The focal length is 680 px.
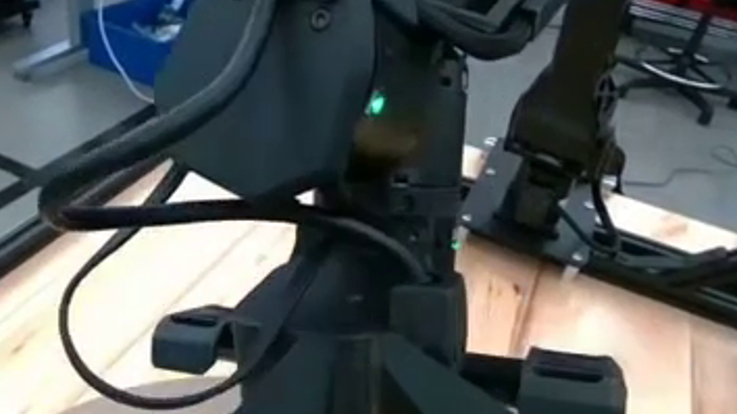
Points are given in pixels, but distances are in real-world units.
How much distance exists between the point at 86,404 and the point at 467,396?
411mm

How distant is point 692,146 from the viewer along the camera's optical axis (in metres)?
3.126

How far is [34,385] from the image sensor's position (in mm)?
428

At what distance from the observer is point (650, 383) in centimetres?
55.7

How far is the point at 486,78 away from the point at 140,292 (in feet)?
9.952

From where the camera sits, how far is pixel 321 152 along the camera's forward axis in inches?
6.78

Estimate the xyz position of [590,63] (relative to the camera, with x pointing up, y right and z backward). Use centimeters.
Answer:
(11.0, 16.8, -54.9)

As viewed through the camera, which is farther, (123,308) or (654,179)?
(654,179)

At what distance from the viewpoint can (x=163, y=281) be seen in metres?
0.540

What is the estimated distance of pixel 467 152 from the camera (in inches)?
32.16

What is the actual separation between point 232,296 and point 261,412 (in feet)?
1.580

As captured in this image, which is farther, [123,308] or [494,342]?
[494,342]

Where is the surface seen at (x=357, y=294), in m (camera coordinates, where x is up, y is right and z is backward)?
(-0.028, -0.004, -0.212)

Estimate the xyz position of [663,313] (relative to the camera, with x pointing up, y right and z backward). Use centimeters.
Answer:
(-9.8, 26.7, -64.2)

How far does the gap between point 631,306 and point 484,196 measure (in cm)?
17.3

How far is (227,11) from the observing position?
0.596 feet

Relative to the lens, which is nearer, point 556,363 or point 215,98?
point 215,98

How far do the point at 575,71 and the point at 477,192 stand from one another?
185 mm

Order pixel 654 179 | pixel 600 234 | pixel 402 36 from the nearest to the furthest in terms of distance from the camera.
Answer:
1. pixel 402 36
2. pixel 600 234
3. pixel 654 179

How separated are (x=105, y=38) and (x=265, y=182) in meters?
2.725

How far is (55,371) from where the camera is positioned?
1.449 feet

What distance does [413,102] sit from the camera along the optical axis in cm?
21.6

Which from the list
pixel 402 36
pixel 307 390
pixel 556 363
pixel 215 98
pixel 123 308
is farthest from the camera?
pixel 123 308
